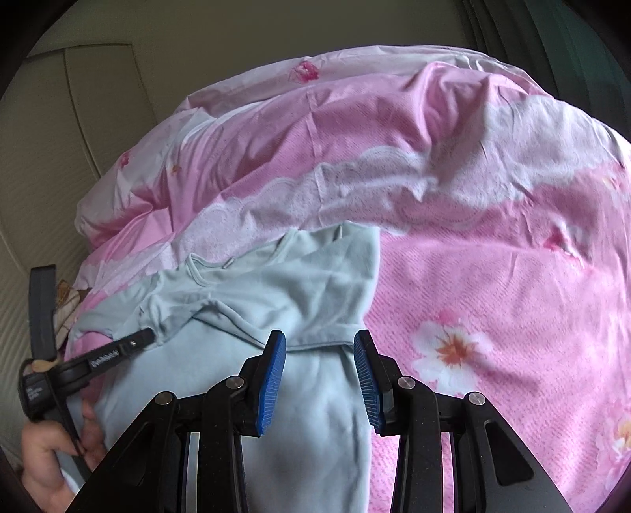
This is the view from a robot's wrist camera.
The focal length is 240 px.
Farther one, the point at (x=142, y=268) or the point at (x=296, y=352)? point at (x=142, y=268)
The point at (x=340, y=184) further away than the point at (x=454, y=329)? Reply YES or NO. YES.
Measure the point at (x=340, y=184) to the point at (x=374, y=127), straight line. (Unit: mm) 91
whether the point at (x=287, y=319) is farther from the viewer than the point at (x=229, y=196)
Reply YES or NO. NO.
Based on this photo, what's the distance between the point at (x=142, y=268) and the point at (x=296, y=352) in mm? 350
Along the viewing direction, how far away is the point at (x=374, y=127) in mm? 267
